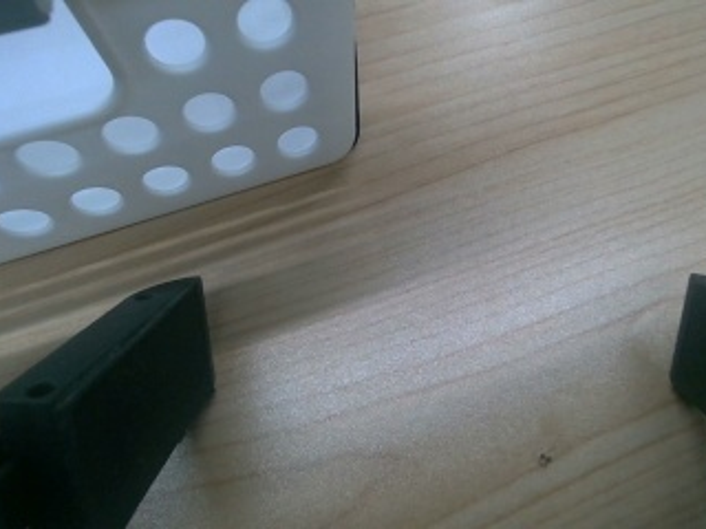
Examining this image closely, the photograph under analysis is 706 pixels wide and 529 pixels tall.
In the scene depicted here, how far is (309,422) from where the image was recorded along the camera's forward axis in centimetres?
9.7

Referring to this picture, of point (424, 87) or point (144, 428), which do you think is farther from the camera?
point (424, 87)

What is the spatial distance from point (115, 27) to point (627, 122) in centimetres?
11.9

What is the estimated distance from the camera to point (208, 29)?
0.074 meters

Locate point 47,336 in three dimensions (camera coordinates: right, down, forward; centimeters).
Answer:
(-6.6, 1.6, 10.9)

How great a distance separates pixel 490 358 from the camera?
0.324 feet

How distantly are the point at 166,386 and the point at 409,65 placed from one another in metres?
0.108

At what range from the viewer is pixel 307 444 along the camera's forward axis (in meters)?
0.095

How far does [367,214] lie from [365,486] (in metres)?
0.060

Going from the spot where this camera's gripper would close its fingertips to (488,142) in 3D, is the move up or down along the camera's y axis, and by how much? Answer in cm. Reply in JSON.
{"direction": "up", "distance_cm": 4.0}

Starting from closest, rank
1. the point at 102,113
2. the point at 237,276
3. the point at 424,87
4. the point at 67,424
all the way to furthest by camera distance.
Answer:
the point at 67,424 → the point at 102,113 → the point at 237,276 → the point at 424,87

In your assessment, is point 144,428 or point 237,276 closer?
point 144,428

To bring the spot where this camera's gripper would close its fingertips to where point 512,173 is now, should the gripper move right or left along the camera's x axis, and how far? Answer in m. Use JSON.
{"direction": "right", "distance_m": 0.022}

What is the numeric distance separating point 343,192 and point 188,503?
74 millimetres

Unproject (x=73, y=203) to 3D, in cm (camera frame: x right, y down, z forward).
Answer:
(-5.5, -1.2, 10.0)

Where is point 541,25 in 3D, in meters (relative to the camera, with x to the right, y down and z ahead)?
(0.057, -0.073, 0.140)

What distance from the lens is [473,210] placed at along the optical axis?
114 millimetres

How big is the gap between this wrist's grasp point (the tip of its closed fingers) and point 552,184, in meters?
0.042

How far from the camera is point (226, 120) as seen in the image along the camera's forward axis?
92mm

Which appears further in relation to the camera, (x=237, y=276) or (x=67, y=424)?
(x=237, y=276)

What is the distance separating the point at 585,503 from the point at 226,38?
102mm

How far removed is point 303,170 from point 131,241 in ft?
0.145

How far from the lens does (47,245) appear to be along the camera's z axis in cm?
11.1

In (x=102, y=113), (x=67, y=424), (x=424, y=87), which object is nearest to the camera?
(x=67, y=424)

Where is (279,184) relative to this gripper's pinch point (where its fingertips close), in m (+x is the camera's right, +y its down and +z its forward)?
(-0.037, -0.028, 0.010)

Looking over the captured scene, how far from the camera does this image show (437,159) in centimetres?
12.2

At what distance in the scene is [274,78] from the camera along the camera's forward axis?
0.087 metres
